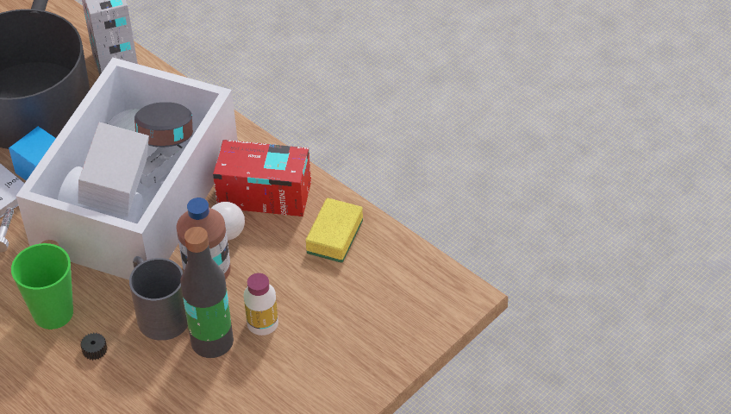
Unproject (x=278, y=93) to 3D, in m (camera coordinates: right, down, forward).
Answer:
(-0.190, -0.246, 3.707)

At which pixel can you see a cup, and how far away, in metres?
[45, 284], 2.436 metres

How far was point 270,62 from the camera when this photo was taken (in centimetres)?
377.0

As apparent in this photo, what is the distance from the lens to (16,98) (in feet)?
8.413

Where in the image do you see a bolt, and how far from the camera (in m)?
(4, 229), 2.522 m

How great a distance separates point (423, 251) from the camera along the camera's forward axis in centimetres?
250.1

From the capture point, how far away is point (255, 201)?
2539 millimetres

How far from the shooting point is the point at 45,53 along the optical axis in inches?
108.62

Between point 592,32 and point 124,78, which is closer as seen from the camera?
point 124,78

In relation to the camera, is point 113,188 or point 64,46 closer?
point 113,188

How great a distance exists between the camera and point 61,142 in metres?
2.496

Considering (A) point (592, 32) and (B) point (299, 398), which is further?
(A) point (592, 32)

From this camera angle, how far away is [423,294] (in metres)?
2.448

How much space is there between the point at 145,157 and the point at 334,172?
1.103 metres

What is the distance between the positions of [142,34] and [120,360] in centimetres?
158.2

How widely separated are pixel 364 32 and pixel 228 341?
61.86 inches

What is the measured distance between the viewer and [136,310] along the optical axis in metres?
2.382

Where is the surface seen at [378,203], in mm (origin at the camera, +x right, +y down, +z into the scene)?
(27, -6, 3493)

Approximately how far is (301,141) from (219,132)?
1058 mm
